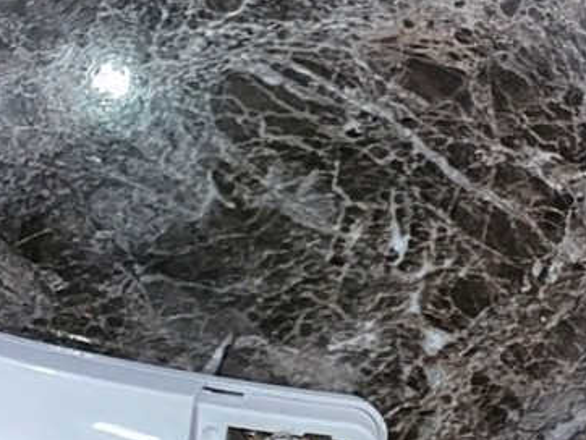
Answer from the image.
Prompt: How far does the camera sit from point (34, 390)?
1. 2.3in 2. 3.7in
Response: 2. 3.7in

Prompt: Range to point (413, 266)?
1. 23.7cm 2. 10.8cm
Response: 2. 10.8cm

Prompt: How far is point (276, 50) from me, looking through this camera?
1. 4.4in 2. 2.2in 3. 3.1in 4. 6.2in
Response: 1. 4.4in

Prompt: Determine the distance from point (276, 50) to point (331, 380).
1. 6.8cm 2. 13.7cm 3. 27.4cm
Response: 1. 6.8cm

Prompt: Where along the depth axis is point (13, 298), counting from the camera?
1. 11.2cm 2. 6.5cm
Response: 1. 11.2cm

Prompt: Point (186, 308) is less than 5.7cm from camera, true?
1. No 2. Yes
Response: 1. No

